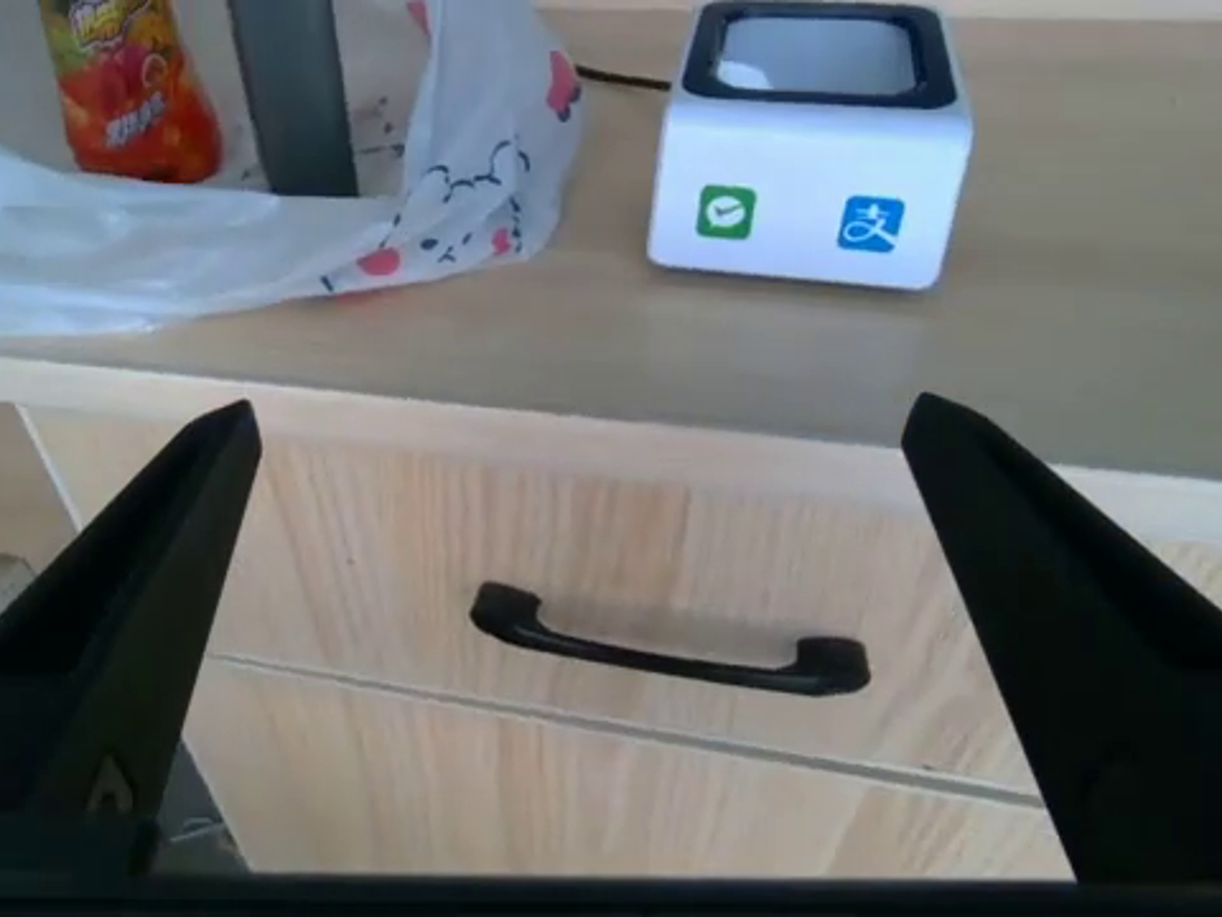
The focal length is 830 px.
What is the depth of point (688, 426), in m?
0.249
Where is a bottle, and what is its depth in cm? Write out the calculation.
Pixel: (141, 123)
Endpoints: (62, 103), (194, 75)
Span in pixels = √((194 - 62)² + (103 - 75)²) = 135 px
True span ≈ 5.4 cm
Distance from the camera = focal length × true span / span in pixels = 830 × 5.4 / 135 = 33.2 cm
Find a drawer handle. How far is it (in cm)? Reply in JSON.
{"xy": [826, 673], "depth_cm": 28.8}
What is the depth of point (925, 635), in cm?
29.5
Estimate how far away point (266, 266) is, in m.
0.255
